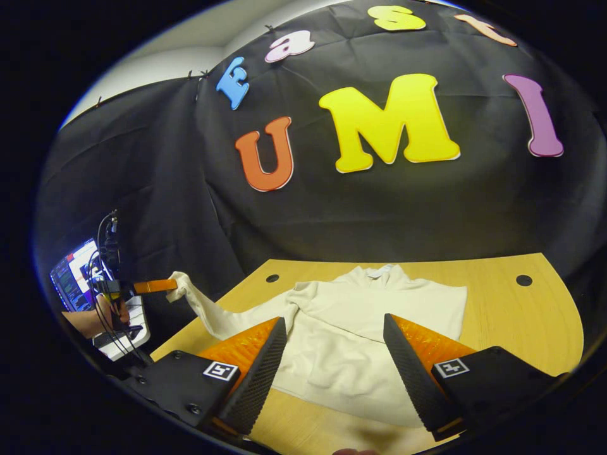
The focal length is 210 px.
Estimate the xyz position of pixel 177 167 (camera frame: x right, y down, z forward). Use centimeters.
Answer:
(-69.4, -36.5, 89.6)

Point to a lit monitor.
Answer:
(69, 285)

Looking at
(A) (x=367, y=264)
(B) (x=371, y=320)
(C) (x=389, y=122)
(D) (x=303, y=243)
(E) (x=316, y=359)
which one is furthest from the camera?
(D) (x=303, y=243)

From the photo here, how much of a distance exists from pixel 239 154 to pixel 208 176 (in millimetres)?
289

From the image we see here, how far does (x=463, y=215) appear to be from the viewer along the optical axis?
0.431 metres

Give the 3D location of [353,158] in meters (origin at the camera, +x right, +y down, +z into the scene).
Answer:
(0.139, -0.232, 0.551)

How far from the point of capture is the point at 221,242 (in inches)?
41.74

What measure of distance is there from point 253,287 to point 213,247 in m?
0.453

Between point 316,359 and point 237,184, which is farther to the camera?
point 237,184

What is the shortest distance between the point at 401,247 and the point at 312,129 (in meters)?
0.518

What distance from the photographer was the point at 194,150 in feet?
3.116

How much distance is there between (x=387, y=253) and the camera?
619mm

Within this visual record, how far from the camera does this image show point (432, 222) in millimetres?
494

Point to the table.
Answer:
(524,323)

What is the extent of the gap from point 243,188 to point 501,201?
0.959m

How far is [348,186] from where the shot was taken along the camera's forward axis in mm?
598

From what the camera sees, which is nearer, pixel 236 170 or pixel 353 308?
pixel 353 308

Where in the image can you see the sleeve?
(207, 312)

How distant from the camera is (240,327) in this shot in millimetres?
464

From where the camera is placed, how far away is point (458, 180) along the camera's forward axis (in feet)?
1.322

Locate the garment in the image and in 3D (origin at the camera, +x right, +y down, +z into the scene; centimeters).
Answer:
(359, 329), at (10.7, 23.7, 35.4)
